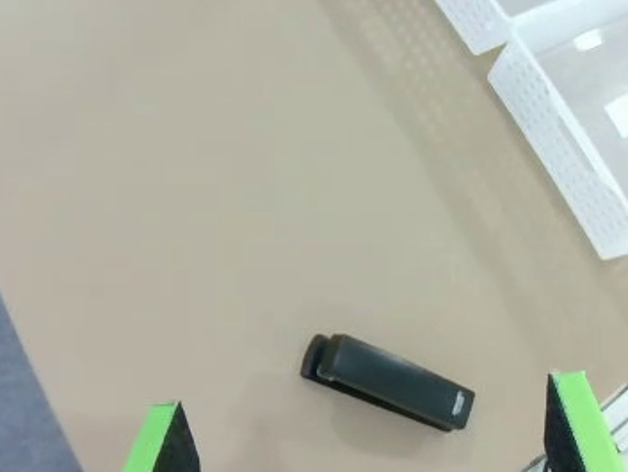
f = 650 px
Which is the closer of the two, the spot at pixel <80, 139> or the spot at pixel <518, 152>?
The spot at pixel <80, 139>

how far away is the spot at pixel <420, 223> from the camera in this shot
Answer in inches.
Around 19.7 inches

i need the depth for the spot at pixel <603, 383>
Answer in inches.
Around 19.6 inches

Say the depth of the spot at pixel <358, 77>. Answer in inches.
Around 20.7 inches

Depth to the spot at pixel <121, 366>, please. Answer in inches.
Around 16.7 inches

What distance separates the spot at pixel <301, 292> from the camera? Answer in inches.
Around 18.3 inches

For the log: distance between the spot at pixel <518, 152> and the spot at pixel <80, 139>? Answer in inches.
Around 14.2 inches

